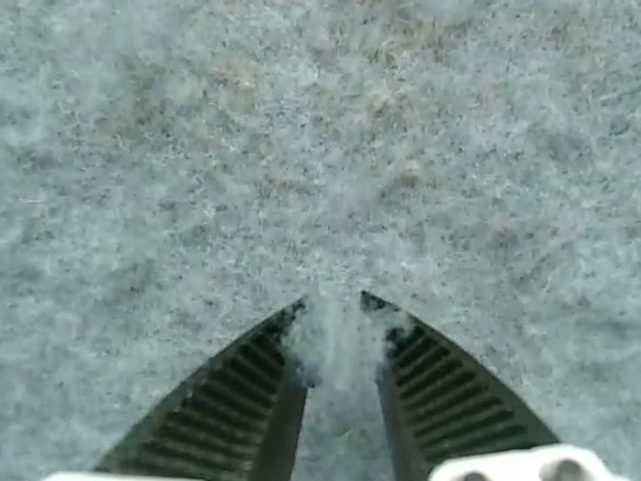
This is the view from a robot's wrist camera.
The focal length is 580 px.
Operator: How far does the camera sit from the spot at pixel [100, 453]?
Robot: The camera is 5 in from the spot at pixel [100, 453].
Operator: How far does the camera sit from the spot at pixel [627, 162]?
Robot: The camera is 5 in from the spot at pixel [627, 162].
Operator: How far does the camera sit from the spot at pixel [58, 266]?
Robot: The camera is 6 in from the spot at pixel [58, 266].
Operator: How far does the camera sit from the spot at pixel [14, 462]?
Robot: The camera is 5 in from the spot at pixel [14, 462].
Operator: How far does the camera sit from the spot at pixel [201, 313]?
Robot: The camera is 5 in from the spot at pixel [201, 313].
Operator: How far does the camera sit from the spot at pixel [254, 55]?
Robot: The camera is 6 in from the spot at pixel [254, 55].
